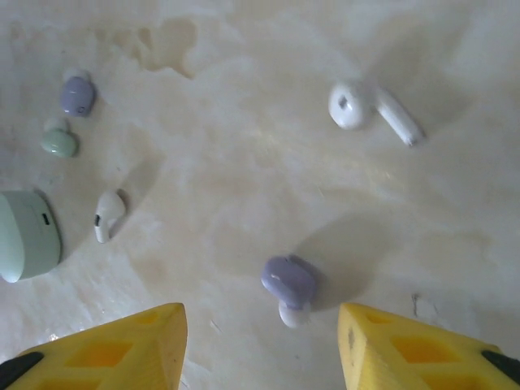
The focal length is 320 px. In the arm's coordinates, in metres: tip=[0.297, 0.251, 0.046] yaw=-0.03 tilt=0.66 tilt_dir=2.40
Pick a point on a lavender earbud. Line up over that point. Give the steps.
Lavender earbud: at (286, 279)
Spot straight below the gripper: (301, 290)
Error right in the picture ≈ -0.005 m
Error up in the picture ≈ 0.004 m
Picture right, in the arm's axes = (cos(yaw), sin(yaw)) = (cos(-0.03), sin(-0.03)) = (1.000, -0.030)
Picture up, in the arm's axes = (-sin(yaw), cos(yaw)) = (0.030, 1.000)
Move = error right × picture right + error up × picture up = -0.005 × (1.000, -0.030) + 0.004 × (0.030, 1.000) = (-0.005, 0.004) m
Goal = tip + move = (0.297, 0.251) + (-0.005, 0.004) = (0.292, 0.255) m
Distance to move = √((-0.005)² + 0.004²) = 0.006 m
Already lined up (within 0.02 m)? 0.006 < 0.02, so yes
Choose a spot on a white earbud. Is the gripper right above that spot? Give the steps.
White earbud: at (110, 209)
Spot straight below the gripper: (301, 290)
Error right in the picture ≈ -0.107 m
Error up in the picture ≈ 0.027 m
Picture right, in the arm's axes = (cos(yaw), sin(yaw)) = (cos(-0.03), sin(-0.03)) = (1.000, -0.030)
Picture up, in the arm's axes = (-sin(yaw), cos(yaw)) = (0.030, 1.000)
Move = error right × picture right + error up × picture up = -0.107 × (1.000, -0.030) + 0.027 × (0.030, 1.000) = (-0.106, 0.030) m
Goal = tip + move = (0.297, 0.251) + (-0.106, 0.030) = (0.191, 0.281) m
Distance to move = √((-0.106)² + 0.030²) = 0.110 m
Lined up (within 0.02 m)? 0.110 ≥ 0.02, so no
